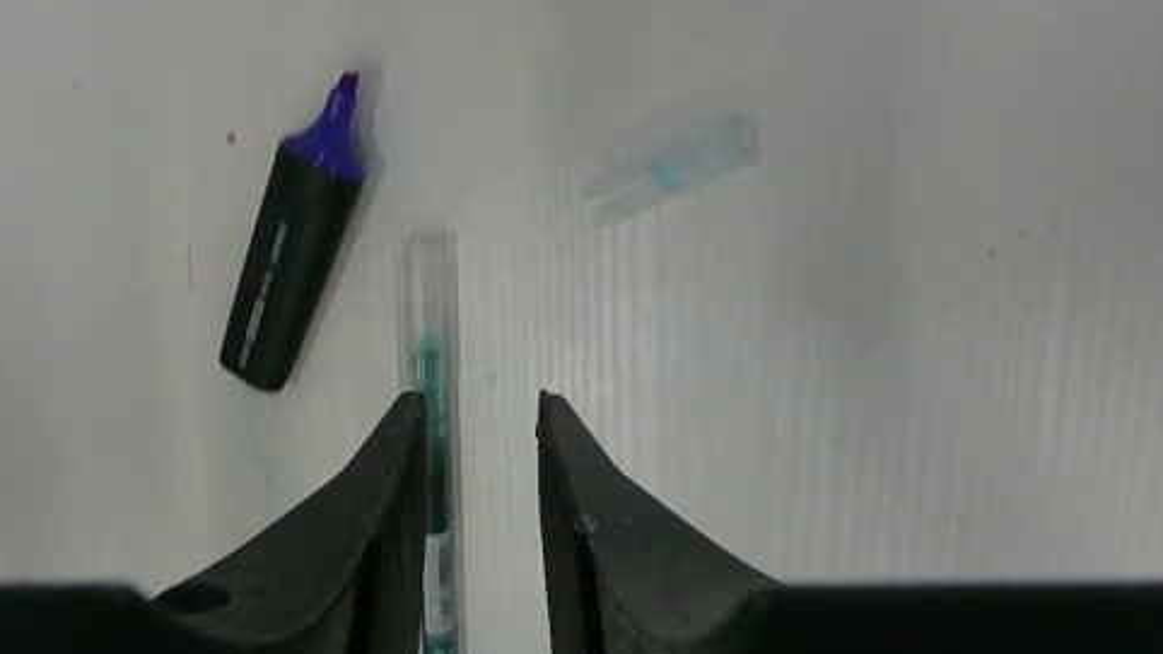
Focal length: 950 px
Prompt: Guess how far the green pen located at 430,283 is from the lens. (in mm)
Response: About 267mm

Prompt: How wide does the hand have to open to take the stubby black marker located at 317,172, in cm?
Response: About 2.6cm

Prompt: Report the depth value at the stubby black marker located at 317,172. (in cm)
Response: About 26.0cm

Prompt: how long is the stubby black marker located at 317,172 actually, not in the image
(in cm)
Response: About 9.7cm

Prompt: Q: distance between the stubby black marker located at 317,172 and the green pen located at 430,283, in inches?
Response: About 1.7in

